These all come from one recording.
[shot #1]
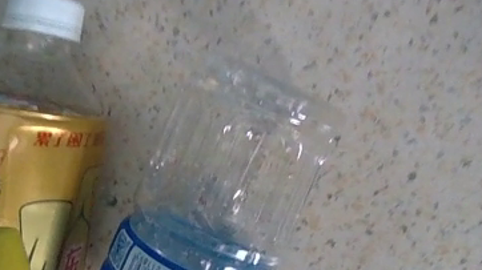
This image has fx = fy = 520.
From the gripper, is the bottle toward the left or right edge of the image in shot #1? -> Left
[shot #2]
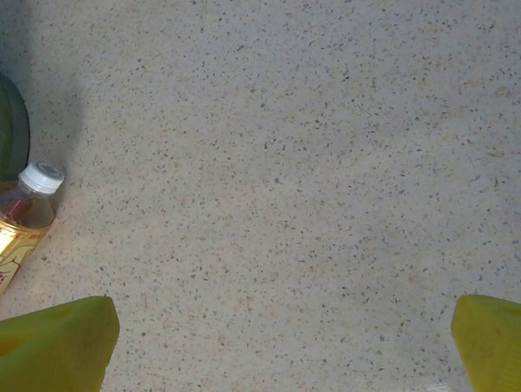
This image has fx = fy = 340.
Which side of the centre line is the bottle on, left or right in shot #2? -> Left
